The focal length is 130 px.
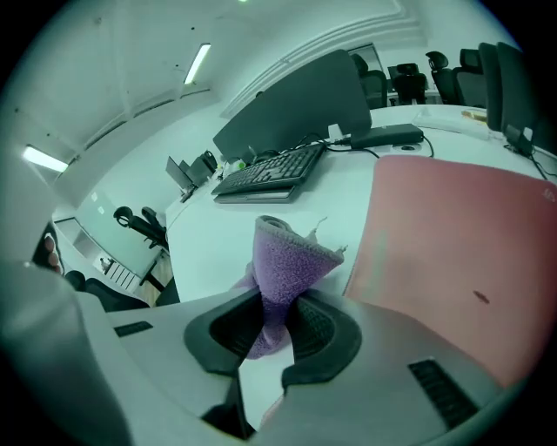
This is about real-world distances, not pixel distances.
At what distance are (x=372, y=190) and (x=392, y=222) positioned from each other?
6.6 centimetres

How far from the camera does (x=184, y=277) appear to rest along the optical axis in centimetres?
24.0

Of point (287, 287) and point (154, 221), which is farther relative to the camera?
point (154, 221)

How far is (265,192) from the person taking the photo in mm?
277

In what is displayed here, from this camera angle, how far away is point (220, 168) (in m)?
0.89

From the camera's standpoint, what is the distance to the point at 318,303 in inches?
2.81

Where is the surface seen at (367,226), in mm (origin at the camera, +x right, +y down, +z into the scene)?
(104, 7, 132)

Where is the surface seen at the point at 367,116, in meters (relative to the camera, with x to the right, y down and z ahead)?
(0.251, -0.288, 0.261)

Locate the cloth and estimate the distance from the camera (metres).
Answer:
[283, 260], 0.080 metres

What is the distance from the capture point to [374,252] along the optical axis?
11.0cm

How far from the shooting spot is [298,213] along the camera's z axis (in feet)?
0.70

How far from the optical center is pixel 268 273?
0.08 meters

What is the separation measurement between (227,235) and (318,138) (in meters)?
0.42

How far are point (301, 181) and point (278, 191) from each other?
55 millimetres

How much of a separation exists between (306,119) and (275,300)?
1.607 ft

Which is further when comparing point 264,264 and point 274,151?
point 274,151

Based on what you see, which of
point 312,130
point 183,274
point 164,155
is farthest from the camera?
point 164,155

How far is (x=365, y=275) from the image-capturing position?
10.0 centimetres
